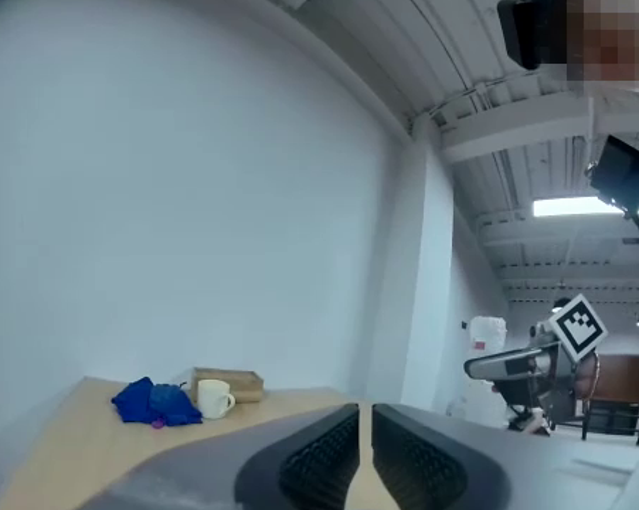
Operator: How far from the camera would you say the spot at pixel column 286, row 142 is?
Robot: 39.1 in
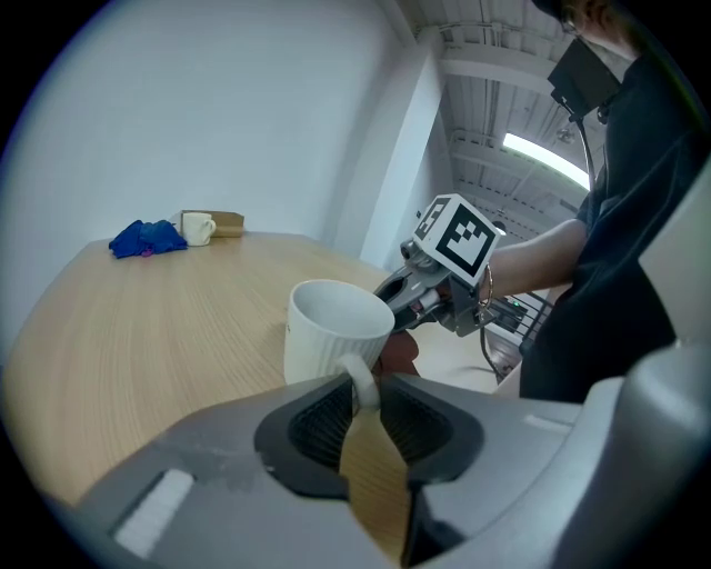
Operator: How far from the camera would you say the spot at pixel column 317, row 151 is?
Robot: 30.2 in
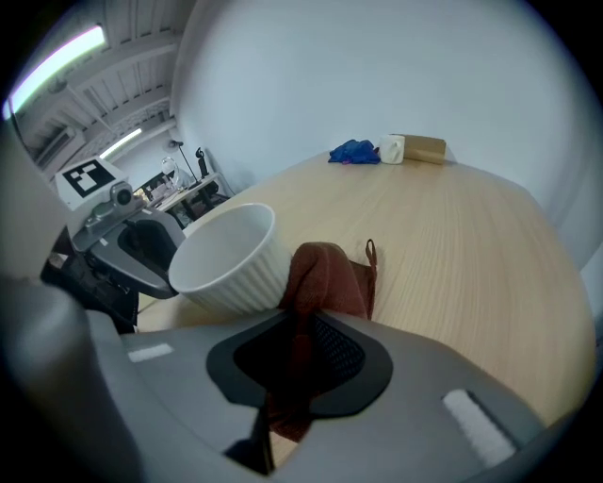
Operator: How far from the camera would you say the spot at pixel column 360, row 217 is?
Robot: 9.3 in
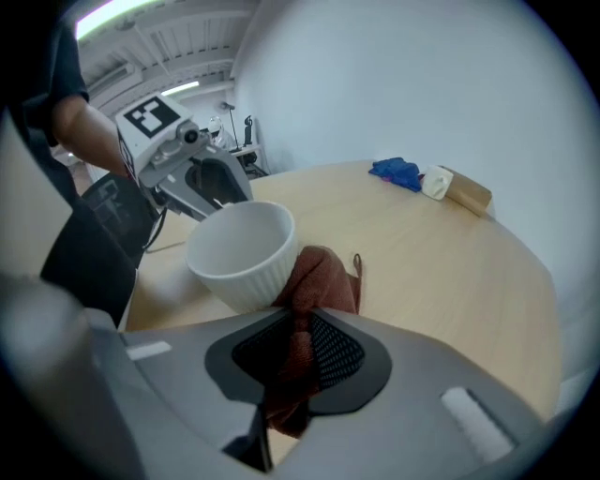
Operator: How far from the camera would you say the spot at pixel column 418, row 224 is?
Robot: 10.1 in
